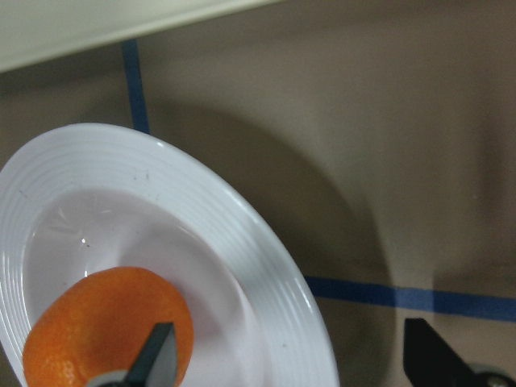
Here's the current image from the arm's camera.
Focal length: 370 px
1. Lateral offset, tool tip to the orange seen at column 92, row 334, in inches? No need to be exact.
Left 3 in.
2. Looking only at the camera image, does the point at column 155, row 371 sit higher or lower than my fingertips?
Lower.
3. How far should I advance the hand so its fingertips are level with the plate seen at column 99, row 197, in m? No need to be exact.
0.03 m.
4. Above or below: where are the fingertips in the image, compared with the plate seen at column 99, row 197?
Below.
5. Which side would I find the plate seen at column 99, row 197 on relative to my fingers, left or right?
Left.
